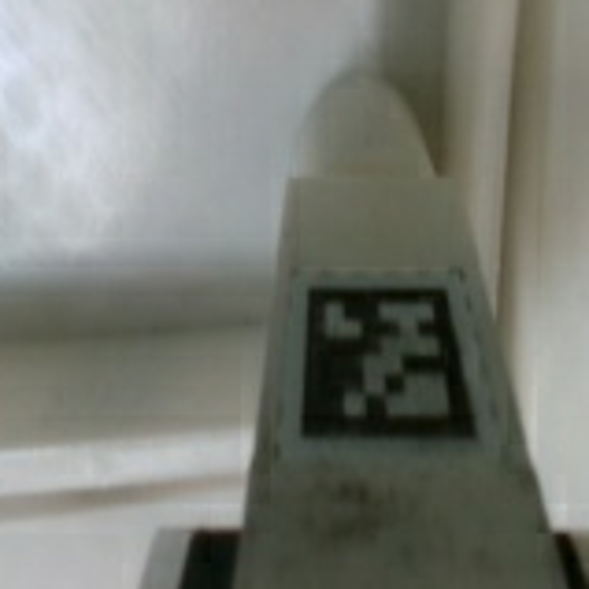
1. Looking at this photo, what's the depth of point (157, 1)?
Estimated at 12.6 centimeters.
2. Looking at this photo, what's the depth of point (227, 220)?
Estimated at 13.9 centimeters.
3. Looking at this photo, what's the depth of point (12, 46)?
Estimated at 13.0 centimeters.
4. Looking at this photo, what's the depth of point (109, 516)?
Estimated at 13.1 centimeters.
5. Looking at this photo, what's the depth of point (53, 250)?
Estimated at 14.2 centimeters.
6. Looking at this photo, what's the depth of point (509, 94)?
Estimated at 10.3 centimeters.
